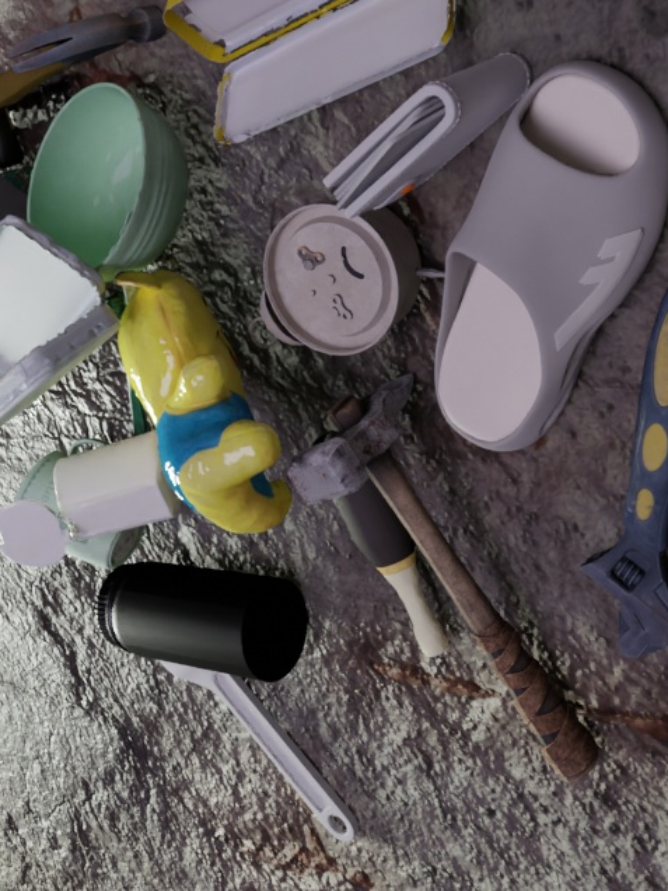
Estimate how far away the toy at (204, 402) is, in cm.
93.1
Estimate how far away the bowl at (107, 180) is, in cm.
96.9
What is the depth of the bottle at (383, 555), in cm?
95.7
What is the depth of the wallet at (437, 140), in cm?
76.5
